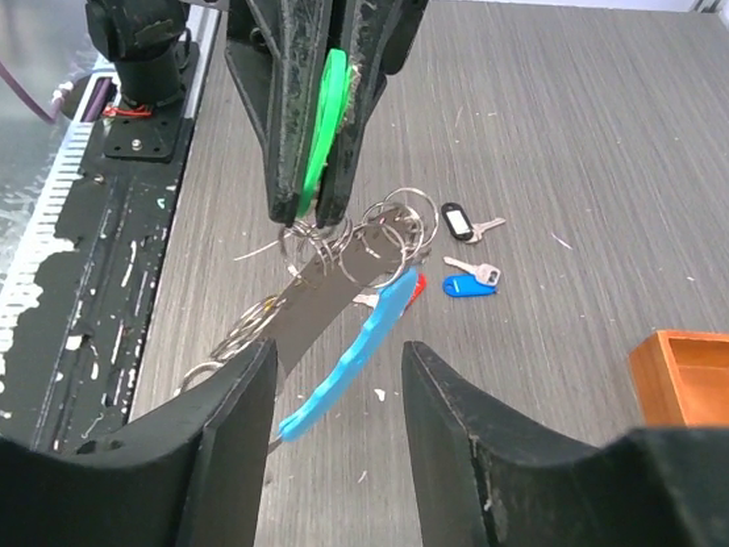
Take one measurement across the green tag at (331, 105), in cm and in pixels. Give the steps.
Physical span ≈ 3.2 cm
Edge pixels: (317, 194), (341, 50)
Span in pixels = √((341 − 317)² + (194 − 50)²) = 146 px
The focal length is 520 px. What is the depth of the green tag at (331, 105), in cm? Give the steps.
Depth = focal length × physical span / span in pixels = 520 × 3.2 / 146 = 11.4 cm
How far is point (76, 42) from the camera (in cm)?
62.2
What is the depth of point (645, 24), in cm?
71.7
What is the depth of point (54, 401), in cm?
39.0
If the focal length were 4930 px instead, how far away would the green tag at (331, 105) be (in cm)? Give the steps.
Depth = focal length × physical span / span in pixels = 4930 × 3.2 / 146 = 108.1 cm
